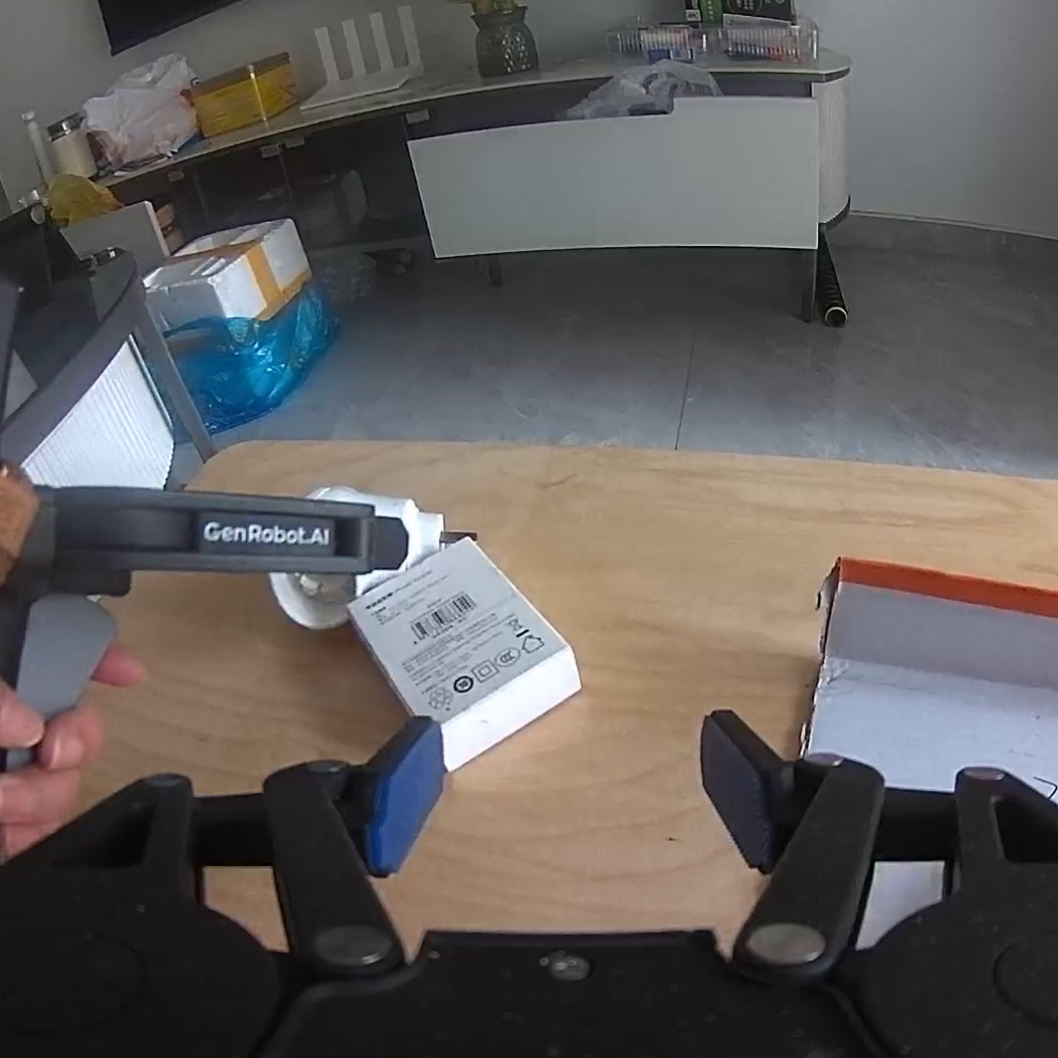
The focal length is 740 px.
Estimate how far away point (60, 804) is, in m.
0.17
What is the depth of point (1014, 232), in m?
1.28
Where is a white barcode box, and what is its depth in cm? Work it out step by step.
Position in the image: (462, 646)
Endpoints: (396, 691), (531, 605)
Apparent span = √((531 − 396)² + (691 − 605)²) = 160 px
Actual span ≈ 5.8 cm
Distance = focal length × actual span ÷ apparent span = 740 × 5.8 ÷ 160 = 26.8 cm
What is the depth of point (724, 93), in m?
0.93
